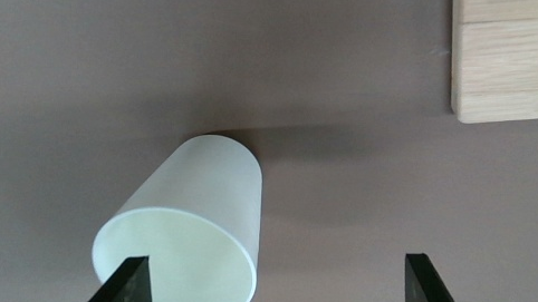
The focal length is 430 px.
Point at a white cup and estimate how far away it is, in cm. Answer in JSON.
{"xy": [205, 174], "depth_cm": 21.3}
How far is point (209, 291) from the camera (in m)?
0.224
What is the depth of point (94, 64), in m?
0.241
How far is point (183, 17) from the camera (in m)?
0.226
